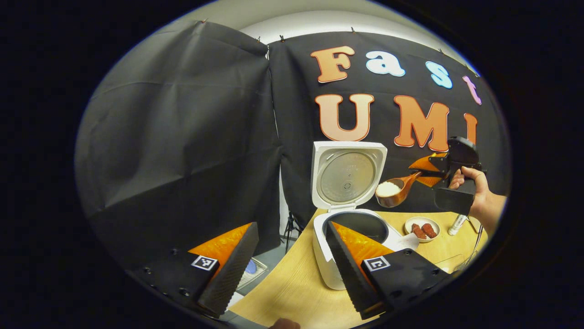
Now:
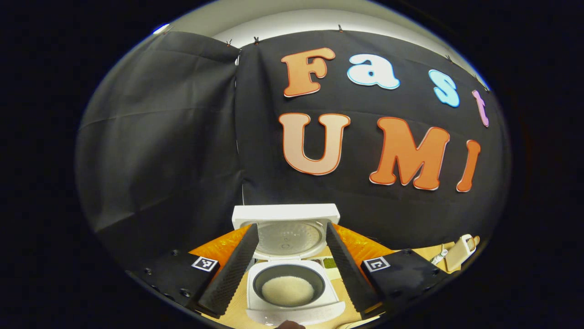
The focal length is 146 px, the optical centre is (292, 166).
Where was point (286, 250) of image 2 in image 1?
[347, 192]
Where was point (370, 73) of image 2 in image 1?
[383, 65]
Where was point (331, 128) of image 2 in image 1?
[360, 104]
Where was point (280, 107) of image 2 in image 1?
[315, 90]
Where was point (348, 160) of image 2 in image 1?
[376, 129]
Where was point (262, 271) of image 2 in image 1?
[325, 218]
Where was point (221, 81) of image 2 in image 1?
[259, 69]
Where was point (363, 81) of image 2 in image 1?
[378, 70]
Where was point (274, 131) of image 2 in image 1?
[310, 110]
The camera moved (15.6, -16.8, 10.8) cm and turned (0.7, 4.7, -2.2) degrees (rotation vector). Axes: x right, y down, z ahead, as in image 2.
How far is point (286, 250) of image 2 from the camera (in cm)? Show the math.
Same point in image 1: (347, 192)
Lens distortion: too large to triangulate
Estimated depth: about 36.2 cm
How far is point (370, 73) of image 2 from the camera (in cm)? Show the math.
Same point in image 1: (383, 65)
Lens distortion: too large to triangulate
Estimated depth: about 42.7 cm
